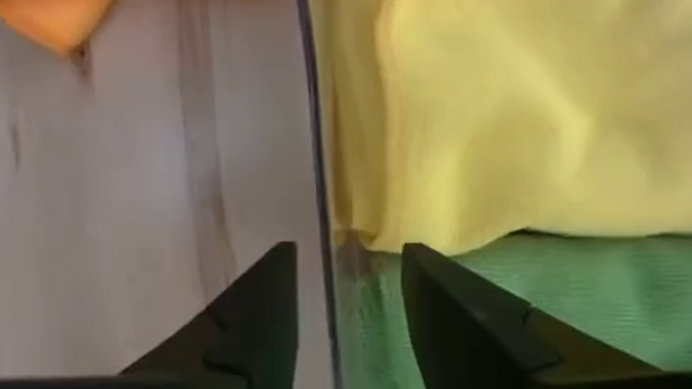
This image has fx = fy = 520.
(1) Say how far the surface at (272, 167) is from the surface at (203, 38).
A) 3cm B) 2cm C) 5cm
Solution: C
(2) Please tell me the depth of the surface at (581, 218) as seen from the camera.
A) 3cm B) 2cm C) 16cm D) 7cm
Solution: C
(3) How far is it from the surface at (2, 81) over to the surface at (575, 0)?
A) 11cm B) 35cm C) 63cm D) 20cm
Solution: D
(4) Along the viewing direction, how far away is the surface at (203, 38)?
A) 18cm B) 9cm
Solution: A
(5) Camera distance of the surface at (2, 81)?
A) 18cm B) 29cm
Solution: A
